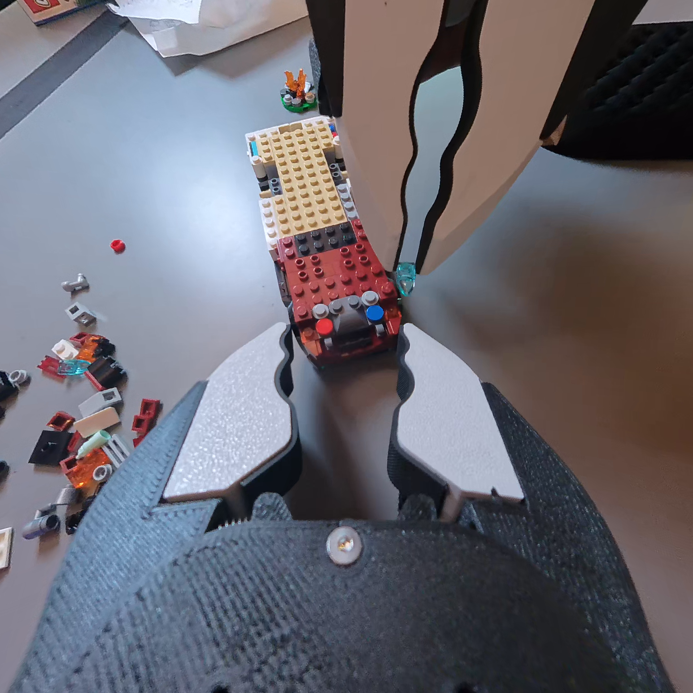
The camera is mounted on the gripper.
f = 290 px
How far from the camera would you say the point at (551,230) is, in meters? 0.180
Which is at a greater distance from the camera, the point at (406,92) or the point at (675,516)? point at (675,516)
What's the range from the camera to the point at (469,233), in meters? 0.112
